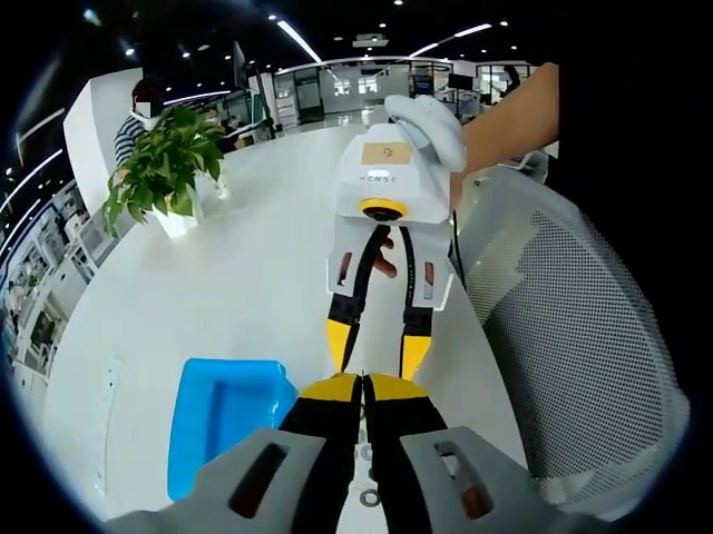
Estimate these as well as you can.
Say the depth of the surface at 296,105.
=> 4768 millimeters
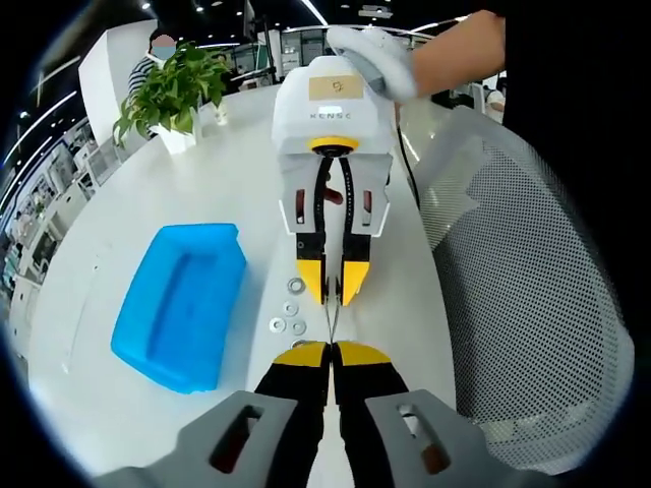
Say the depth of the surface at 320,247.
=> 170 millimeters
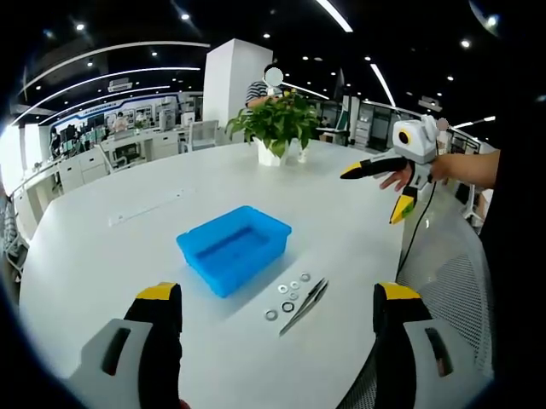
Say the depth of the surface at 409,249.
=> 337 millimeters
